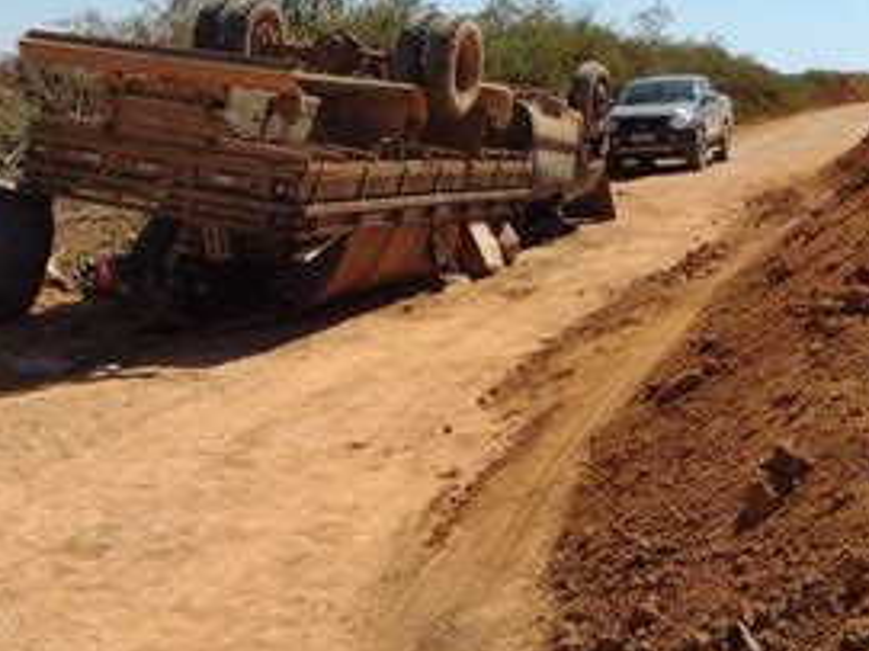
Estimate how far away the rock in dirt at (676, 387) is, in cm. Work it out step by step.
Endpoints: (650, 400), (702, 373)
True size ~ 32.5 cm
Size in pixels = sqrt((702 - 650)**2 + (400 - 373)**2) = 59 px
Focal length ~ 1540 px
Distance = focal length * true size / size in pixels = 1540 * 32.5 / 59 = 848.3 cm
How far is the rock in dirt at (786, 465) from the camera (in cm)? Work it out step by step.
Endpoints: (770, 449), (801, 484)
True size ~ 19.5 cm
Size in pixels = sqrt((801 - 770)**2 + (484 - 449)**2) = 47 px
Distance = focal length * true size / size in pixels = 1540 * 19.5 / 47 = 638.9 cm
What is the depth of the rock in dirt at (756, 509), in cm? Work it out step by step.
Endpoints: (735, 526), (778, 491)
True size ~ 22.4 cm
Size in pixels = sqrt((778 - 735)**2 + (526 - 491)**2) = 55 px
Distance = focal length * true size / size in pixels = 1540 * 22.4 / 55 = 627.2 cm
